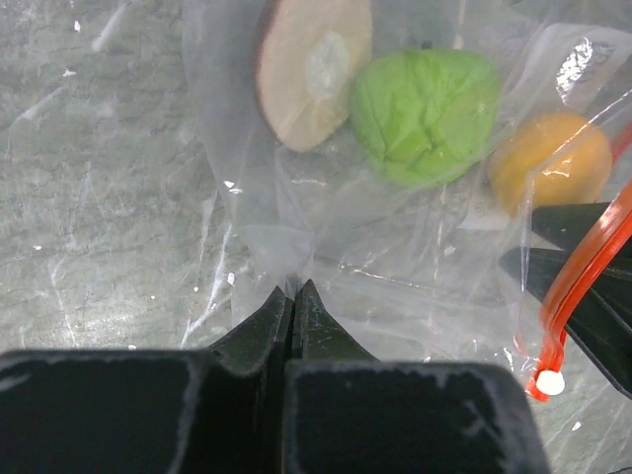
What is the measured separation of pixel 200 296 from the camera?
219 mm

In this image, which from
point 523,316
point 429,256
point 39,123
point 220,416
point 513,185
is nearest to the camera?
point 220,416

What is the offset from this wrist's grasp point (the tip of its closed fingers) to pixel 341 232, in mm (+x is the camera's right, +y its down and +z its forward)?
(14, -23, 81)

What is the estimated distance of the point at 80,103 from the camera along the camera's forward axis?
0.178m

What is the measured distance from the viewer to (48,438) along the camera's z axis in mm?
30

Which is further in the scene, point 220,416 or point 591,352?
point 591,352

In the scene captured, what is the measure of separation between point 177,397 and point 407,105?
15.7cm

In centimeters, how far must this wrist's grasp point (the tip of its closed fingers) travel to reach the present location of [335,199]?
8.4

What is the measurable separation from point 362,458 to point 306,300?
0.277 ft

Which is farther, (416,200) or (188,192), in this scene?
(416,200)

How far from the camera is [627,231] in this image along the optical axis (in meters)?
0.155

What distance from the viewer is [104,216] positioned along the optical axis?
7.61 inches

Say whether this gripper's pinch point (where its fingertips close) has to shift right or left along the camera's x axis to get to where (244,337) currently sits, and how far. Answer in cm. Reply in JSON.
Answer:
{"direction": "left", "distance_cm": 1.7}

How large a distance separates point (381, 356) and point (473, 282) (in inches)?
3.24

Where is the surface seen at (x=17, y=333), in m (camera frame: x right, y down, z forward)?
(-0.152, 0.048, 0.195)

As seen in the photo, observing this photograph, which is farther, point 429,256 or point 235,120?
point 429,256

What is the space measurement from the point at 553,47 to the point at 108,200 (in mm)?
273

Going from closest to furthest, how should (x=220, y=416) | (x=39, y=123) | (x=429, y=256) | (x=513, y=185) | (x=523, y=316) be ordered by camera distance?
1. (x=220, y=416)
2. (x=39, y=123)
3. (x=513, y=185)
4. (x=429, y=256)
5. (x=523, y=316)

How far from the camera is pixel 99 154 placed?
0.608ft

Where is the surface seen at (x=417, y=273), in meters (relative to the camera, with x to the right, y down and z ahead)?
(0.067, 0.022, 0.255)

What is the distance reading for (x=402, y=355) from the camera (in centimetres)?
26.7

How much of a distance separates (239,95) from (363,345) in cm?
17.1

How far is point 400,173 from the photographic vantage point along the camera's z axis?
18.7 cm

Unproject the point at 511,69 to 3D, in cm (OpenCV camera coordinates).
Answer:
(11.9, -10.3, 23.2)

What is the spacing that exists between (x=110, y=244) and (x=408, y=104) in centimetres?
16.0

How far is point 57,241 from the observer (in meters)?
0.190

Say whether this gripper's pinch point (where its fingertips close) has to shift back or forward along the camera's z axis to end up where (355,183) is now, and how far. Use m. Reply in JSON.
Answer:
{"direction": "forward", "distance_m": 0.069}
